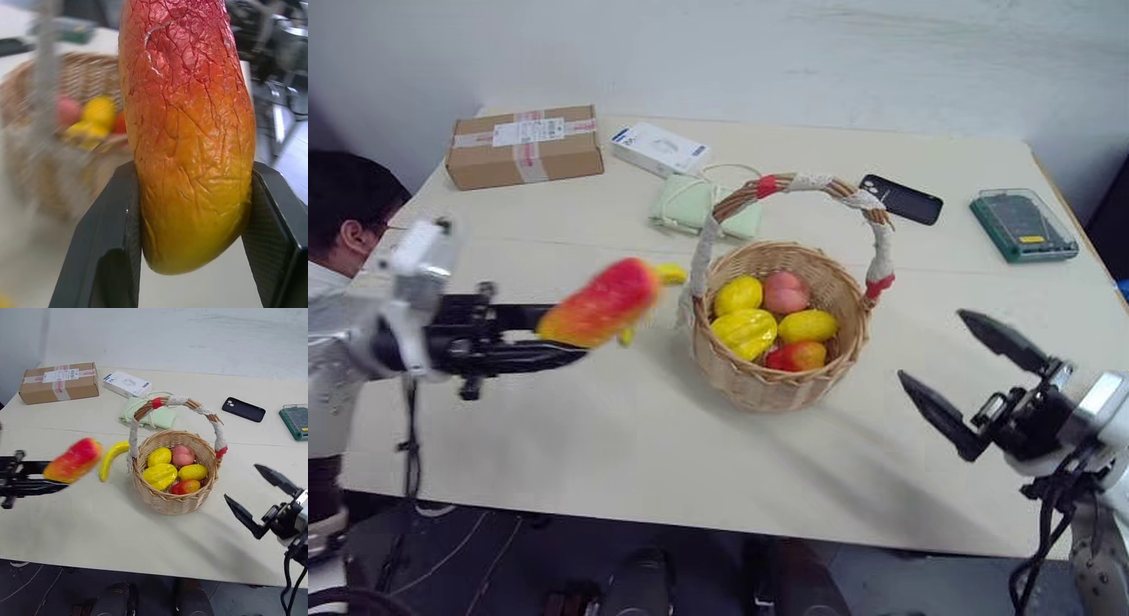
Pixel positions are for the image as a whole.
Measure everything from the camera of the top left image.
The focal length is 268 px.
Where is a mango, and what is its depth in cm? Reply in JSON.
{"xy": [186, 127], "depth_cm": 6.9}
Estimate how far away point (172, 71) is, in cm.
7.5
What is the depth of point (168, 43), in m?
0.08
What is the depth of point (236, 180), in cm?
7.0
